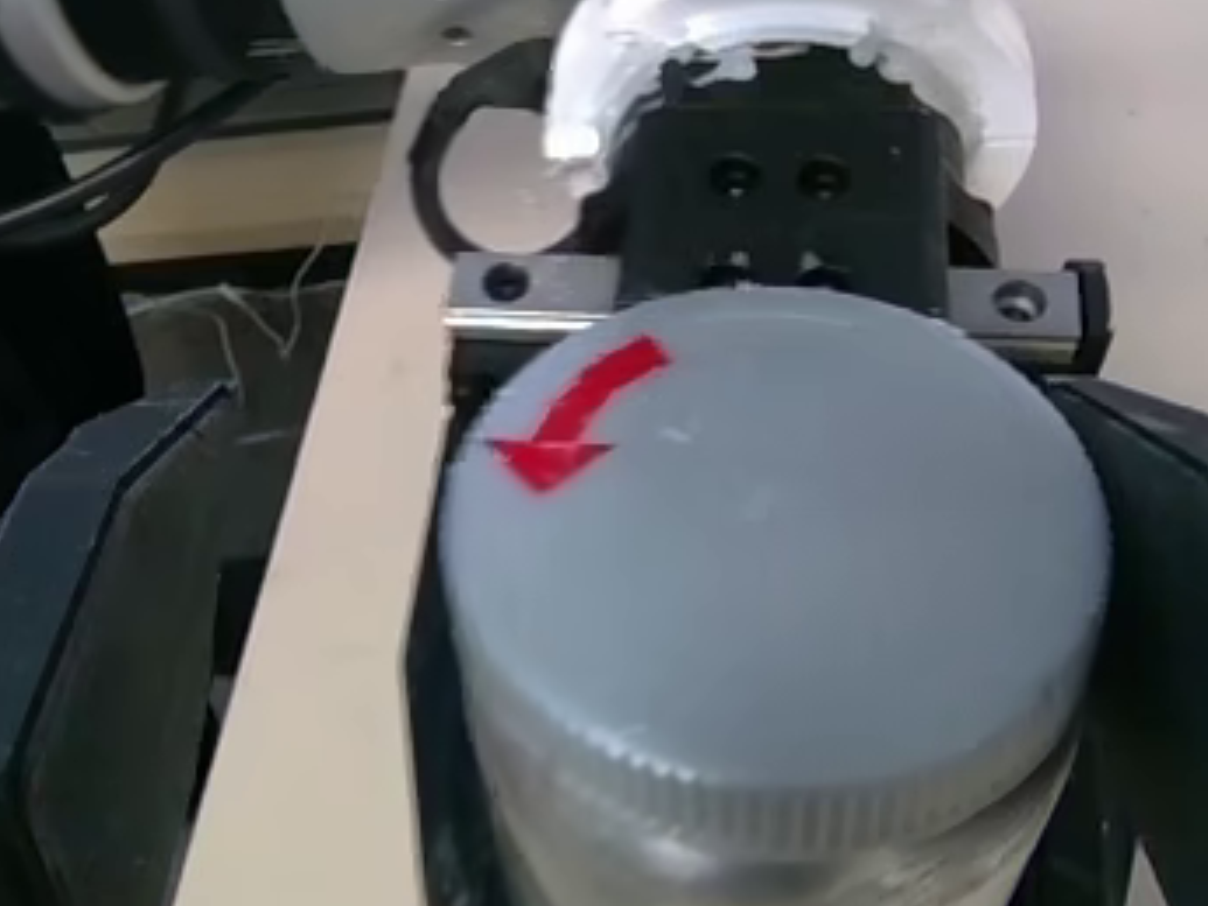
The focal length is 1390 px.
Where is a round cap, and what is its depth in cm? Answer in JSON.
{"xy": [779, 543], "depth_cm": 9.9}
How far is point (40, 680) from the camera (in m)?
0.09
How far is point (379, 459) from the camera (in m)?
0.34
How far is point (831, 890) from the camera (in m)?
0.09
